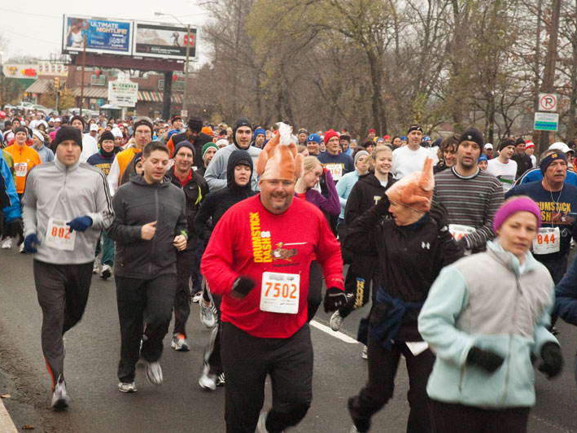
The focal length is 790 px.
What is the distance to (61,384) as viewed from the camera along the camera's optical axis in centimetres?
598

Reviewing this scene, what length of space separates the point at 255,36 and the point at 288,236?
32708 millimetres

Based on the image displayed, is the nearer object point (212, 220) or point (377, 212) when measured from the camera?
point (377, 212)

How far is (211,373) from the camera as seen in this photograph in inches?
262

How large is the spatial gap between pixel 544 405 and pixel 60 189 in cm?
430

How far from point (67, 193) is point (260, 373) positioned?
247 centimetres

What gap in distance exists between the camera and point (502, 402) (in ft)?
12.1

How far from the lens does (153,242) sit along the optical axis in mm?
6388

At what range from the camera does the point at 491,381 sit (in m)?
3.68

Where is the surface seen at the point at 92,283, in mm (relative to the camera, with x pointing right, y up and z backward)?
(-2763, -946, -11077)

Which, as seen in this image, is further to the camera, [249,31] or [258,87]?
[258,87]

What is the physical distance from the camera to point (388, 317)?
4.86 m

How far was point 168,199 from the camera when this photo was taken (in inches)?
257

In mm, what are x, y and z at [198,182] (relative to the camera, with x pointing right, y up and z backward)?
(-948, 355, -8273)

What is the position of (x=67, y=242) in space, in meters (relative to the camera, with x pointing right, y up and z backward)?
(-1.72, -0.21, -6.11)

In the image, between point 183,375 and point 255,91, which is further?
point 255,91

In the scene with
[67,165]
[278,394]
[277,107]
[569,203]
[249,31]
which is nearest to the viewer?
[278,394]

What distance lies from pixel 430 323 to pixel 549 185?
167 inches

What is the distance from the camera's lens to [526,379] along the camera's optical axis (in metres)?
3.74

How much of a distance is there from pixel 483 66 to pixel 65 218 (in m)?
24.4

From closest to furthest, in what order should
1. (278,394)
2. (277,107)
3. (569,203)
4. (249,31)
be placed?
(278,394), (569,203), (249,31), (277,107)

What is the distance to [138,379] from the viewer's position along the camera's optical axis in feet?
22.7

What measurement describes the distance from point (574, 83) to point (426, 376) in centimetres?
2457
